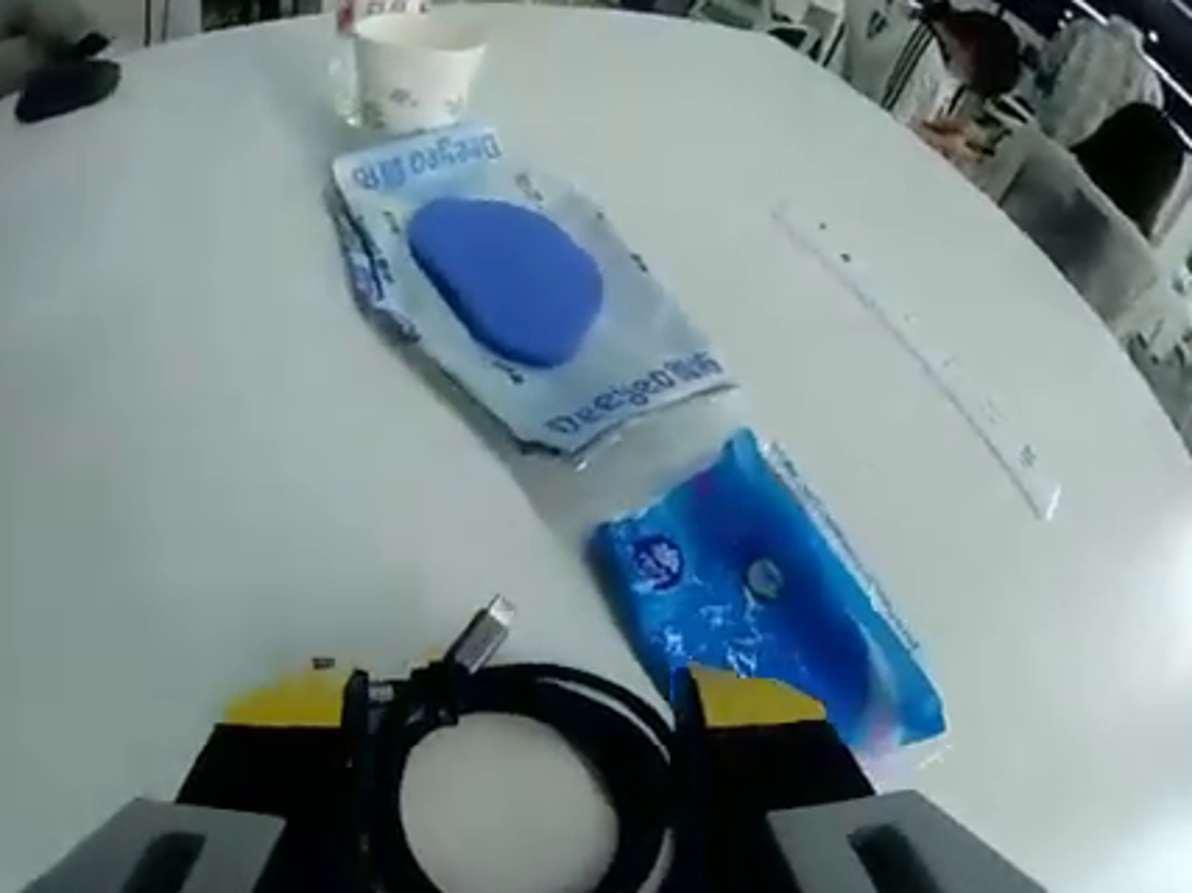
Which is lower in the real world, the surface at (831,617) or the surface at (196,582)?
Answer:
the surface at (196,582)
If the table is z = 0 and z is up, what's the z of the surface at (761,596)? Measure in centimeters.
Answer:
1.6 cm
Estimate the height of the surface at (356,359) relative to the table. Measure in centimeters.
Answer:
0.0 cm
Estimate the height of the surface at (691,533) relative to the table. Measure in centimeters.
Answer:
1.6 cm
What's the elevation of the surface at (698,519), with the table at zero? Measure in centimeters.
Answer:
1.9 cm
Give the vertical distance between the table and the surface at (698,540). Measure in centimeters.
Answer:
1.5 cm
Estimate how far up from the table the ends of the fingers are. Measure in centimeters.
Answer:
4.9 cm
